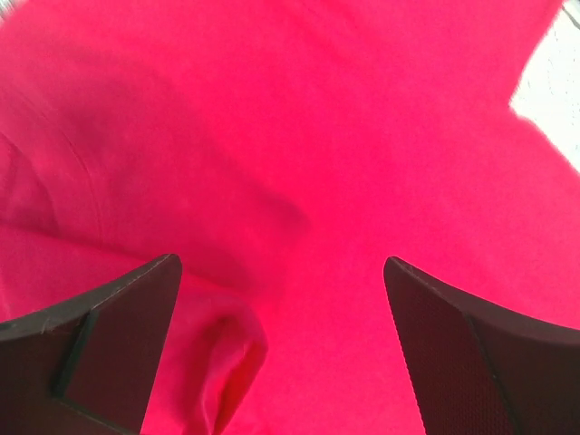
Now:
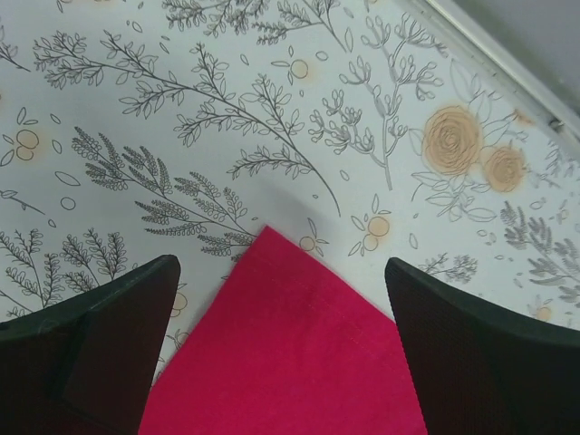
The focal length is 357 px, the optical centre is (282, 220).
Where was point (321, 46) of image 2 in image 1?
out of view
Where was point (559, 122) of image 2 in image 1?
out of view
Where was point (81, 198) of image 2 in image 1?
out of view
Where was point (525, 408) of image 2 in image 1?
on the gripper
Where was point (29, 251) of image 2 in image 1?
out of view
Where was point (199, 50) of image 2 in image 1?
out of view
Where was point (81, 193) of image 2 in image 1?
out of view
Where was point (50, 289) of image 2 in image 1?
out of view
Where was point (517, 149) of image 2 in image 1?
out of view
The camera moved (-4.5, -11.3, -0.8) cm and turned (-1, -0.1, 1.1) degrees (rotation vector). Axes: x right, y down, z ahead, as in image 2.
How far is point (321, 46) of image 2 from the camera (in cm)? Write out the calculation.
Match in image 1: out of view, so can't triangulate
Depth by eye ≈ 17.6 cm
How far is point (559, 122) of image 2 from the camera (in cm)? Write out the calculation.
Match in image 1: out of view, so can't triangulate
Depth by eye ≈ 21.3 cm
